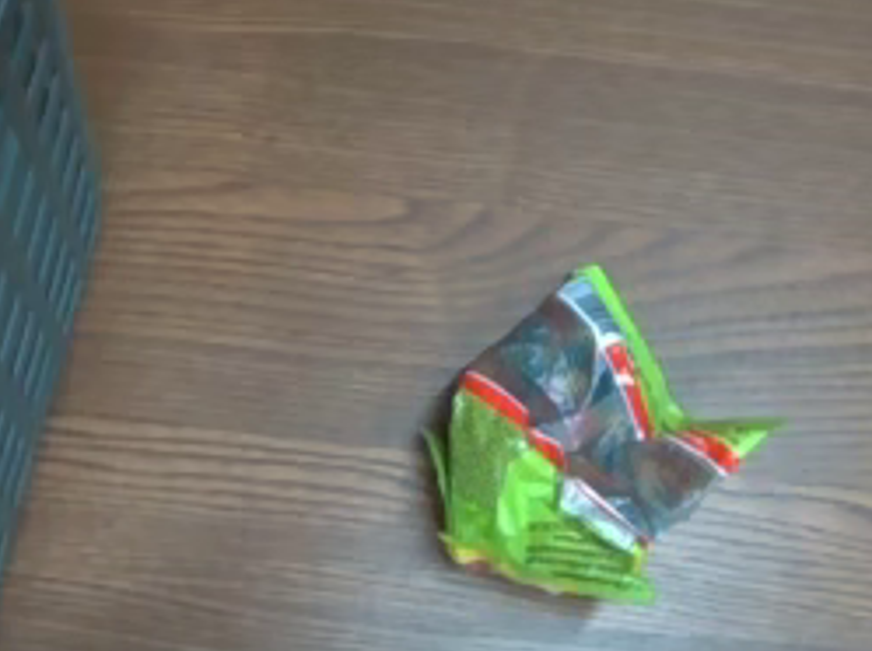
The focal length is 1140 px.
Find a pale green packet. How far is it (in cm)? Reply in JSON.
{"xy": [579, 460], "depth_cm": 48.4}
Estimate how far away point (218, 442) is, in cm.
51.4
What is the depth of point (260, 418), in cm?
51.8
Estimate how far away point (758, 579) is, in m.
0.52
